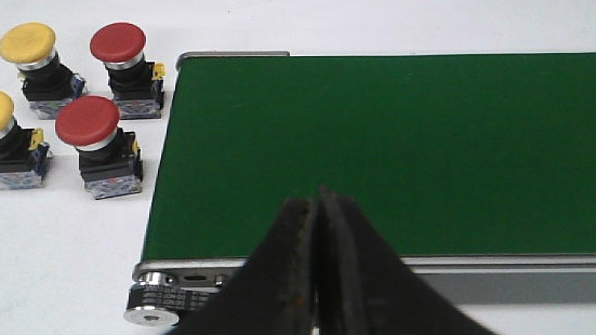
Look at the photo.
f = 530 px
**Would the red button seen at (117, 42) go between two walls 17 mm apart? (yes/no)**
no

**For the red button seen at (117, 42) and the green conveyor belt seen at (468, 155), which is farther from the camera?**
the red button

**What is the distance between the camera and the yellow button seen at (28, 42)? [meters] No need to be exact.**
approx. 0.37 m

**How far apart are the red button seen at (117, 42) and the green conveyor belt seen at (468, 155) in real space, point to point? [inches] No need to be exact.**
approx. 10 in

